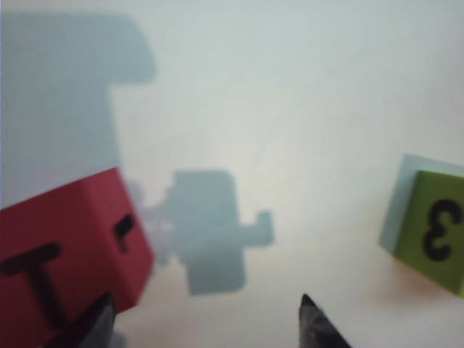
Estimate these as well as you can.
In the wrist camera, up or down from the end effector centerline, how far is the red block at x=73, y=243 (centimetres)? Approximately 0.4 cm up.
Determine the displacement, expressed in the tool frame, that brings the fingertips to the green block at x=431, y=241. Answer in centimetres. Move the gripper 10.6 cm to the right, 3.2 cm down and 6.7 cm forward.
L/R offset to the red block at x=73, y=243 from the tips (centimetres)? About 4.7 cm to the left.
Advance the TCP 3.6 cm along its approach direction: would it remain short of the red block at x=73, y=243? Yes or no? No
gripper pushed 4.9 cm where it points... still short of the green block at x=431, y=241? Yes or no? Yes
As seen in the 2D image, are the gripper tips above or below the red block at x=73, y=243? In the 2D image, the gripper tips are below the red block at x=73, y=243.
